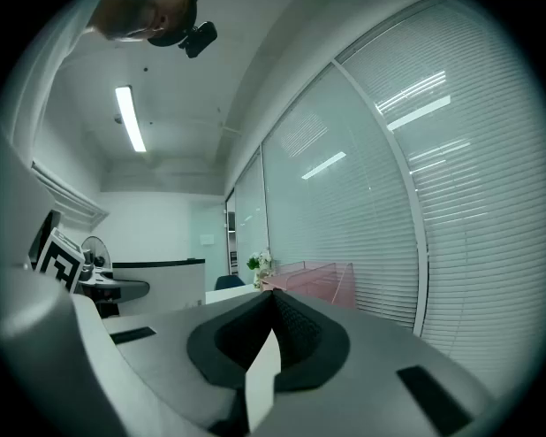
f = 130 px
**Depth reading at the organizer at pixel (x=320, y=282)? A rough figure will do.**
About 0.5 m from the camera.

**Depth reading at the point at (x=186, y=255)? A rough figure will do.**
About 2.5 m from the camera.

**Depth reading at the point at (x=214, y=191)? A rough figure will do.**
About 3.2 m from the camera.

